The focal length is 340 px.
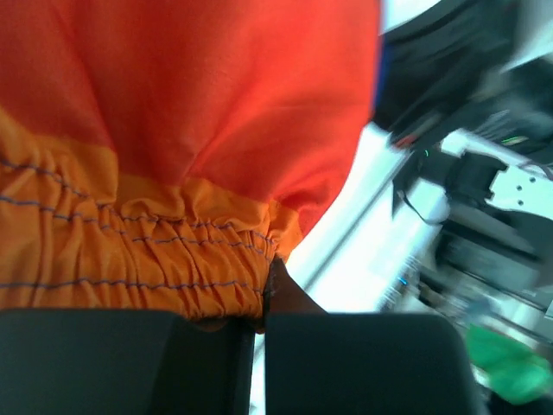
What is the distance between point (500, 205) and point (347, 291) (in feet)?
1.063

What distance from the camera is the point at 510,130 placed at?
210 mm

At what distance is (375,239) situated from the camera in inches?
27.12

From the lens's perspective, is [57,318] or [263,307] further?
[263,307]

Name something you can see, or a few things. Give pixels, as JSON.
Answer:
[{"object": "gathered orange waistband", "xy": [130, 260]}, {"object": "red panel", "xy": [217, 86]}]

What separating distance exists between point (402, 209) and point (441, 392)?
30.03 inches

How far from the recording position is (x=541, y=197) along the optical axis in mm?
483

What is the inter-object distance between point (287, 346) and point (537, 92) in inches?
8.88

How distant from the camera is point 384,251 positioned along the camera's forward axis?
2.576ft

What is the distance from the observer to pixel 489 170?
530mm

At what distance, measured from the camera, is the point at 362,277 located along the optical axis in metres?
0.743

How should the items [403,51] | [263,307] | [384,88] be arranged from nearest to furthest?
[263,307] < [403,51] < [384,88]

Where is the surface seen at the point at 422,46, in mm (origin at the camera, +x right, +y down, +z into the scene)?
(82, -92, 188)

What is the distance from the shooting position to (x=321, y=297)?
59.0 centimetres

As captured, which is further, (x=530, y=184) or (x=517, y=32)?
(x=530, y=184)

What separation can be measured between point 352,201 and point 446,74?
0.319 metres

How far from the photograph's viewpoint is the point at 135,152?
0.389ft

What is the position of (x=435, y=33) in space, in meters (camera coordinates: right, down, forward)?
(0.085, -0.095, 0.180)
